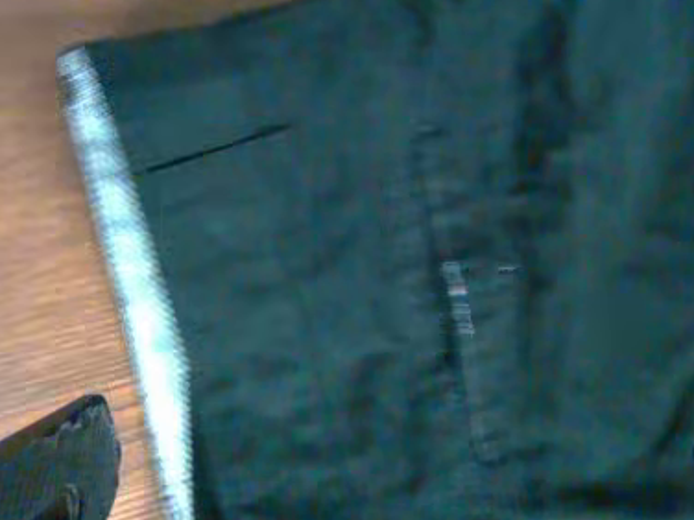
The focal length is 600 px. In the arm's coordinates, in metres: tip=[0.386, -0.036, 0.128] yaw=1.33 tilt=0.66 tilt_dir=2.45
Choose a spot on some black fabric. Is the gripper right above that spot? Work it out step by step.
Black fabric: at (567, 181)
Going straight down, the gripper lands at: (288, 346)
Offset right in the image ≈ 0.121 m
Offset up in the image ≈ 0.072 m
Image right, in the arm's axes = (cos(yaw), sin(yaw)) = (cos(1.33), sin(1.33)) = (0.238, 0.971)
Image up, in the arm's axes = (-sin(yaw), cos(yaw)) = (-0.971, 0.238)
Move = offset right × image right + offset up × image up = 0.121 × (0.238, 0.971) + 0.072 × (-0.971, 0.238) = (-0.041, 0.135) m
Target = tip + move = (0.386, -0.036) + (-0.041, 0.135) = (0.345, 0.099) m
Length of the move = √((-0.041)² + 0.135²) = 0.141 m
Lined up (within 0.02 m)? 0.141 ≥ 0.02, so no
